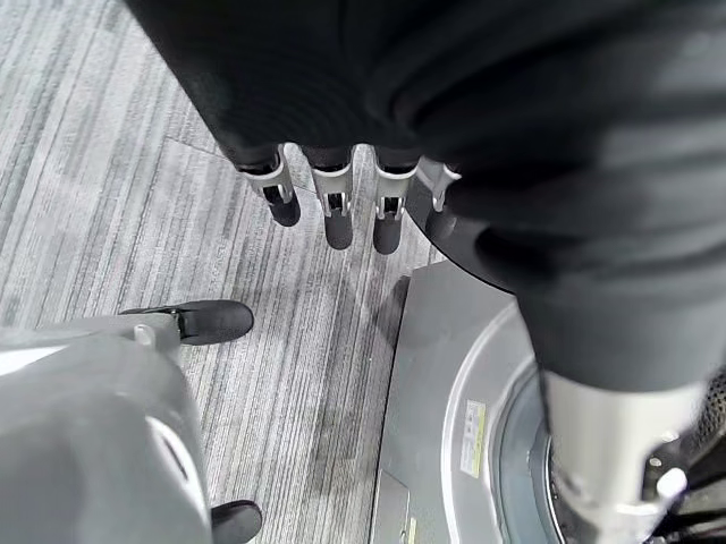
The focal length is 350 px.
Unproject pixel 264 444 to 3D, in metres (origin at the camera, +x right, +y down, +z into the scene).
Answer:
(-0.173, 0.250, 0.587)

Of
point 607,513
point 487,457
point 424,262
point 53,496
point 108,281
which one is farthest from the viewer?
point 424,262

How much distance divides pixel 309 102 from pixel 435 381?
50.3 cm

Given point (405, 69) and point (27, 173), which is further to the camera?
point (27, 173)

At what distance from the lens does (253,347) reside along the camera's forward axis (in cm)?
58.5

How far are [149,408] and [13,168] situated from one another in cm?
49.2

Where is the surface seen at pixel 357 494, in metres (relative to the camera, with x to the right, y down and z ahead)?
(-0.020, 0.368, 0.648)

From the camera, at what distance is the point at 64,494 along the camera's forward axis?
6.91 inches

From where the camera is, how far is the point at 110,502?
7.62 inches

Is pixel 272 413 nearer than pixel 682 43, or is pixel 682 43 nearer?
pixel 682 43

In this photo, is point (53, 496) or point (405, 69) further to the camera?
point (53, 496)

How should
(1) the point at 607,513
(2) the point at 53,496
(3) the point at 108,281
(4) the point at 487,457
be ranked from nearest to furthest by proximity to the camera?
(1) the point at 607,513, (2) the point at 53,496, (4) the point at 487,457, (3) the point at 108,281

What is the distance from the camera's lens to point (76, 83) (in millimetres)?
508

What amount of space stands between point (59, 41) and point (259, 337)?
52.4cm

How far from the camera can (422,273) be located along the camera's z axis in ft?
2.14

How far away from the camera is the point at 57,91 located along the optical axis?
0.50 m

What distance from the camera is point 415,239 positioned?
28.51 inches

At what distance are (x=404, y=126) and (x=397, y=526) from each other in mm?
600

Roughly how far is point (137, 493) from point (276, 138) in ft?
0.74

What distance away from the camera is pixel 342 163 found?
0.13 m

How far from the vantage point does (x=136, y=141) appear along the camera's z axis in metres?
0.53

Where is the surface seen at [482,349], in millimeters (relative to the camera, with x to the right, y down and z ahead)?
(151, 74, 468)

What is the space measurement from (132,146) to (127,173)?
4.3 cm
